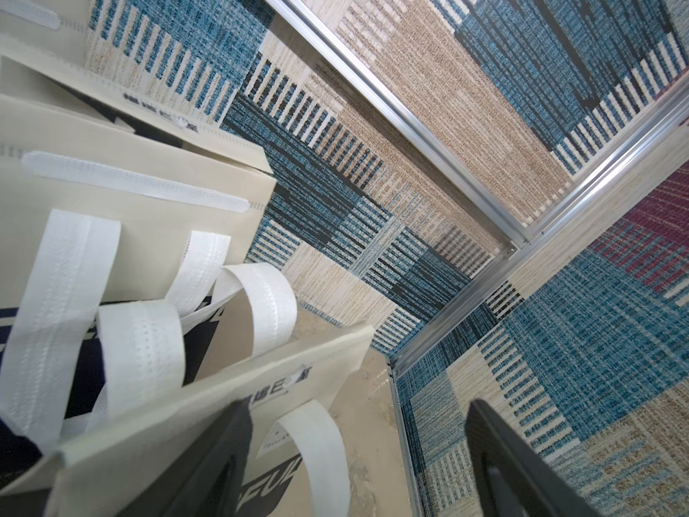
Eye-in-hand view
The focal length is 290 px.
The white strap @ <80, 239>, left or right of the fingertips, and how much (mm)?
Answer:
129 millimetres to the left.
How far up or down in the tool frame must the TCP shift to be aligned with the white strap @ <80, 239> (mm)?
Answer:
It's 35 millimetres up in the gripper's frame.
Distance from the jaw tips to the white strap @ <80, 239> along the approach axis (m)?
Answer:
0.058 metres from the fingertips.
